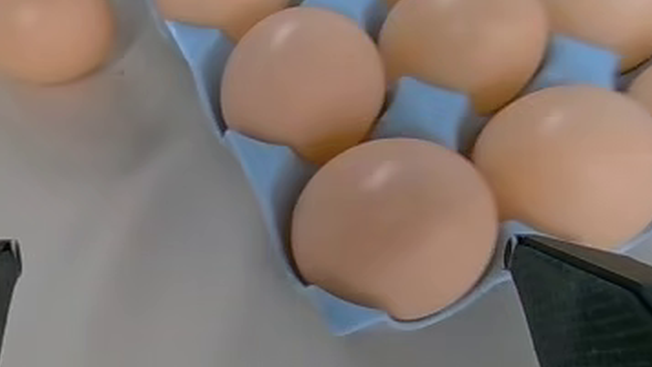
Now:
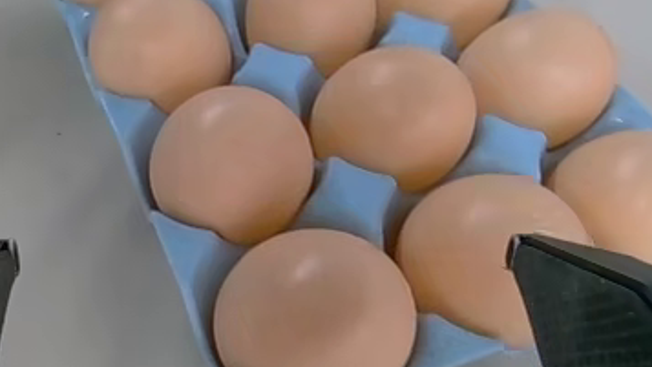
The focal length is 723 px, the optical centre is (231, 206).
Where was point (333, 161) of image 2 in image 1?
[404, 81]
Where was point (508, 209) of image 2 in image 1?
[584, 119]
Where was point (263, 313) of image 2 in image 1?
[343, 217]
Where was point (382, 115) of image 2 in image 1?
[451, 35]
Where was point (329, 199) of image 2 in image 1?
[403, 114]
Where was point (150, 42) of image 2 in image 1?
out of view
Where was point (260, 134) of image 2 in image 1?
[331, 53]
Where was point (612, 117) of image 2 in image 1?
out of view
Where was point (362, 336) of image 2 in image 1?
[443, 237]
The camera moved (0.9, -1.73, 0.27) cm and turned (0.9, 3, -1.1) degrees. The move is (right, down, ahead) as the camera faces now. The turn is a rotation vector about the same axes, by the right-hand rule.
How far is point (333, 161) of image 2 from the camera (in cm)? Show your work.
Same point in image 1: (404, 81)
Lens distortion: small
Corrected for the turn = (404, 81) rotated by (-0.9, -3, 1.1) degrees = (366, 97)
Parallax in y = 97 − 161 = -64 px
Pixels from centre = 97 − 206 = -109 px
Depth = (focal length × move down − pixels from centre × move ahead) ÷ parallax = (723 × (-1.73) − (-109) × 0.27) ÷ (-64) = (-1250.79 − (-29.43)) ÷ (-64) = -1221.36 ÷ (-64) = 19.1 cm
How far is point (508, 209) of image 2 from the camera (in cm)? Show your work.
Same point in image 1: (584, 119)
Lens distortion: small
Corrected for the turn = (584, 119) rotated by (-0.9, -3, 1.1) degrees = (539, 139)
Parallax in y = 139 − 209 = -70 px
Pixels from centre = 139 − 206 = -67 px
Depth = (focal length × move down − pixels from centre × move ahead) ÷ parallax = (723 × (-1.73) − (-67) × 0.27) ÷ (-70) = (-1250.79 − (-18.09)) ÷ (-70) = -1232.7 ÷ (-70) = 17.6 cm
